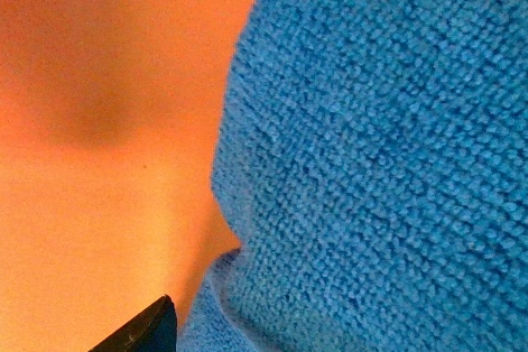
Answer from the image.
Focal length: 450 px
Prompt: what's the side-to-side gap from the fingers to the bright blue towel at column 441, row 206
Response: 11 millimeters to the right.

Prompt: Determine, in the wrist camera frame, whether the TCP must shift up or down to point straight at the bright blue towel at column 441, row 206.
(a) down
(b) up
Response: b

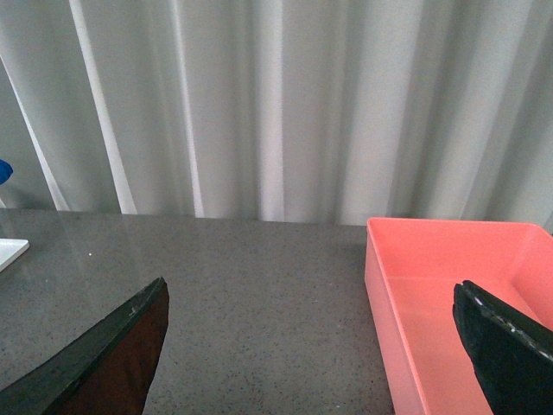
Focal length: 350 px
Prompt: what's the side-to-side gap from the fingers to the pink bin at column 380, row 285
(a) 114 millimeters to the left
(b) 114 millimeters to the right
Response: b

